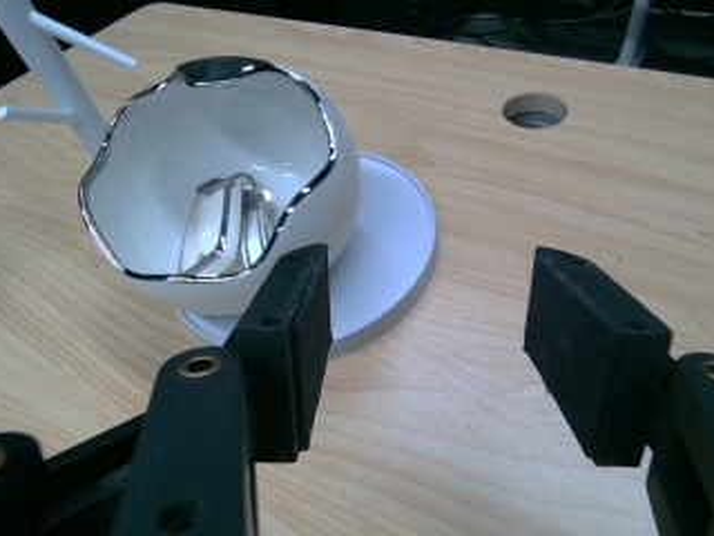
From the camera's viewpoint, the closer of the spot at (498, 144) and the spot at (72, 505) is the spot at (72, 505).
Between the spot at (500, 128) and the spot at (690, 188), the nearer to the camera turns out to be the spot at (690, 188).
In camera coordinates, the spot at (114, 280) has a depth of 32.8 cm.
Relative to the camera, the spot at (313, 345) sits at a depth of 8.9 cm.
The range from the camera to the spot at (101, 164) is 25.8 cm.
